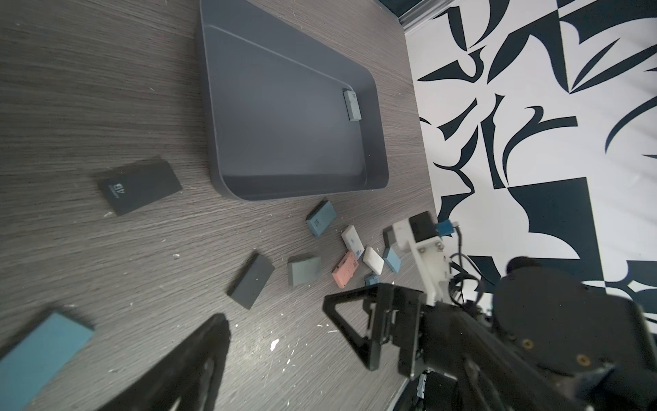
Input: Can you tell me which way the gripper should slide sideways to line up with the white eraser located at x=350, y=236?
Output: Right
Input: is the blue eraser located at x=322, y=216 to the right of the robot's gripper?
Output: No
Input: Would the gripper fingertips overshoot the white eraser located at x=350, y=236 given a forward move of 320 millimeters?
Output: Yes
